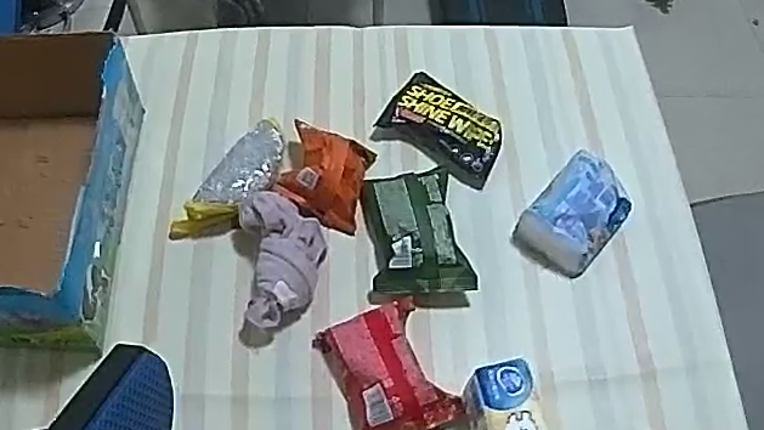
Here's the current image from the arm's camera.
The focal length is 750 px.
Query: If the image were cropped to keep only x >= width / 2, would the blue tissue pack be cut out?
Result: no
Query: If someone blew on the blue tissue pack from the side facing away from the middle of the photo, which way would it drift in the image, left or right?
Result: left
